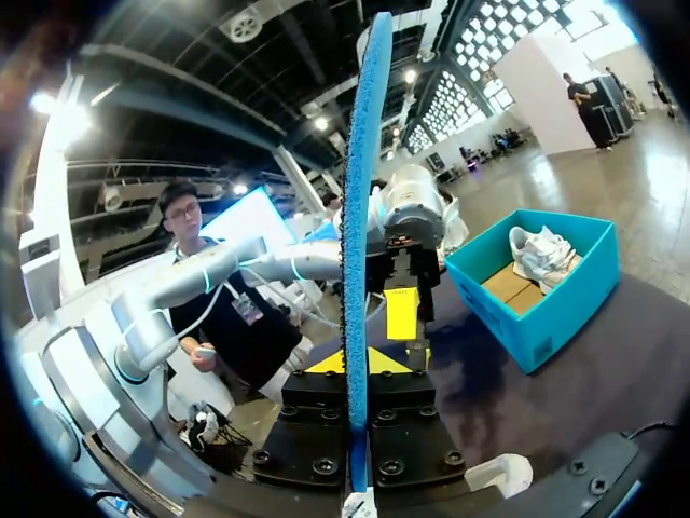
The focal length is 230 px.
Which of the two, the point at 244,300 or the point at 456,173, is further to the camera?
the point at 456,173

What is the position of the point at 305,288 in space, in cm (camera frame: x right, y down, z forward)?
(-109.6, 46.5, 444.3)

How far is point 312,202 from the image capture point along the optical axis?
624.8 cm

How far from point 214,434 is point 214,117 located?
5540 mm

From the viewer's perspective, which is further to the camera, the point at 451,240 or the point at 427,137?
the point at 427,137

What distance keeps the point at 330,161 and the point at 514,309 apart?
317.44 inches

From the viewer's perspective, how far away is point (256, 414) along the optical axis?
6.739 feet

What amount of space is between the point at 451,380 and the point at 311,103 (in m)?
6.741

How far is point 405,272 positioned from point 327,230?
306.9 centimetres

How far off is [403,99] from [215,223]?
761.4cm

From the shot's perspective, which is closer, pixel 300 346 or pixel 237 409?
pixel 300 346

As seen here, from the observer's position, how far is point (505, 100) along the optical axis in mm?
4267

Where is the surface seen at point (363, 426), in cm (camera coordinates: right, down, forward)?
(0.1, 6.0, 6.9)

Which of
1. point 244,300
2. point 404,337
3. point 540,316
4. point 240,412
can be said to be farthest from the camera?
point 240,412

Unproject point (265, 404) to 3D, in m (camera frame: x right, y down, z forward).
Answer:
(-1.145, 1.676, 2.202)

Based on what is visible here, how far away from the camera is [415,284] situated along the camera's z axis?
6.87 inches

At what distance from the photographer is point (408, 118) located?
672.3 centimetres

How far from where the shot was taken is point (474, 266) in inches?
23.64

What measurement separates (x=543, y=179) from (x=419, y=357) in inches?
175.82

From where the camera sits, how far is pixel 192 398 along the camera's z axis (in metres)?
1.865

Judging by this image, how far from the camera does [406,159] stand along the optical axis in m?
7.028

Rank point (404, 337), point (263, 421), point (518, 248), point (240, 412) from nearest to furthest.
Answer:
point (404, 337)
point (518, 248)
point (263, 421)
point (240, 412)

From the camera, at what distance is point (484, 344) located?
421mm
